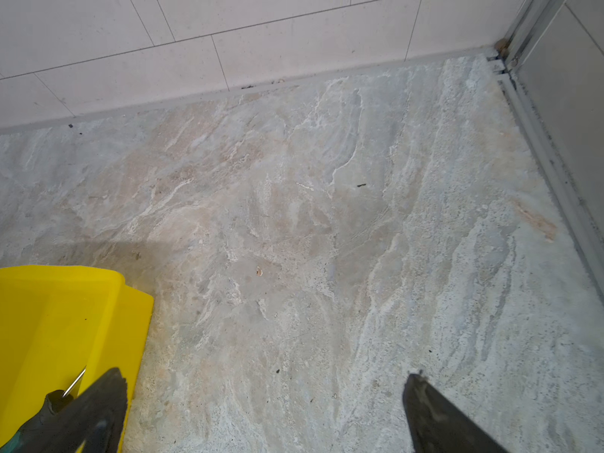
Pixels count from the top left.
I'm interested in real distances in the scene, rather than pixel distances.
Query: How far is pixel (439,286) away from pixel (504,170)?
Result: 16.4 cm
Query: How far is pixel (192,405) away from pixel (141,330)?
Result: 9.7 cm
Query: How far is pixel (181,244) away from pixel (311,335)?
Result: 20.5 cm
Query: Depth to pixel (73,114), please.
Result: 44.5 cm
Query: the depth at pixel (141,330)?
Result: 27.1 cm
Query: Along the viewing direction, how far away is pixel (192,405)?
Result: 25.3 cm
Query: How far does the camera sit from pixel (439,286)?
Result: 28.5 cm
